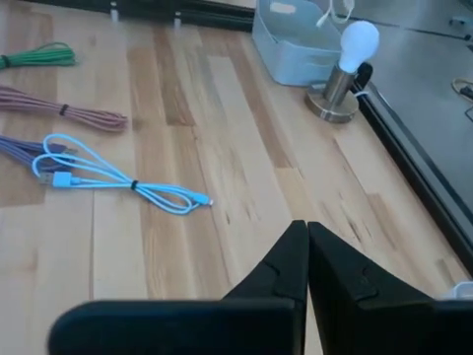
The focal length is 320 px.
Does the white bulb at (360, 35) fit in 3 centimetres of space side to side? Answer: no
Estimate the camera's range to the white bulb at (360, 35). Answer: 480 millimetres
